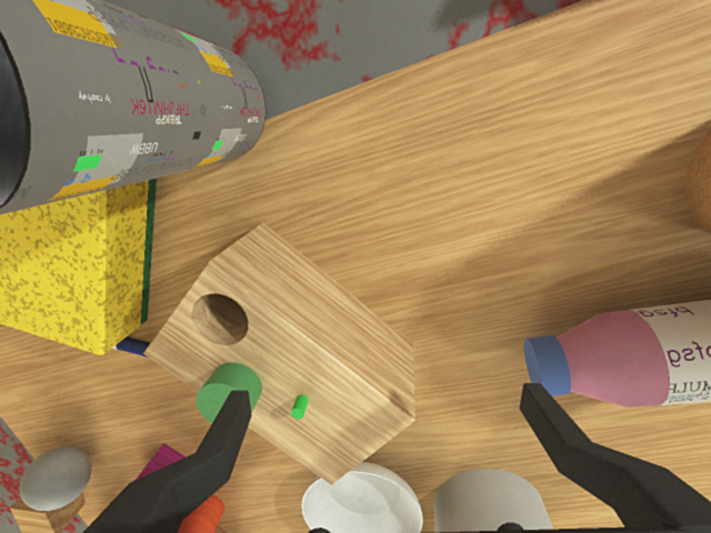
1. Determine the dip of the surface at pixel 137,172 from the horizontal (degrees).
89
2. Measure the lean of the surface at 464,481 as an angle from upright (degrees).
2
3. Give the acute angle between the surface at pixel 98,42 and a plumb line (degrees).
0
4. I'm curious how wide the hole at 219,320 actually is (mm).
26
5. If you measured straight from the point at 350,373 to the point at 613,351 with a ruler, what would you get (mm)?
122
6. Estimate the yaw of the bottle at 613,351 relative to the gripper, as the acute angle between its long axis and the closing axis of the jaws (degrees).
12
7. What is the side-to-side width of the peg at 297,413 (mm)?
6
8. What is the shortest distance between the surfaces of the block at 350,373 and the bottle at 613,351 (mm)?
61
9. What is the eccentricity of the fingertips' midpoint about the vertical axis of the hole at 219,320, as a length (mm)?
74
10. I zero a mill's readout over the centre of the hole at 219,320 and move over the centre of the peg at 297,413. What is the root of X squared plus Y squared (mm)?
53
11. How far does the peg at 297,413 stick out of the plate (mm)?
9
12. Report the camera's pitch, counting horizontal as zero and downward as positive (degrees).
67
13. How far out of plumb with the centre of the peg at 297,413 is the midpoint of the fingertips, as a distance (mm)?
52
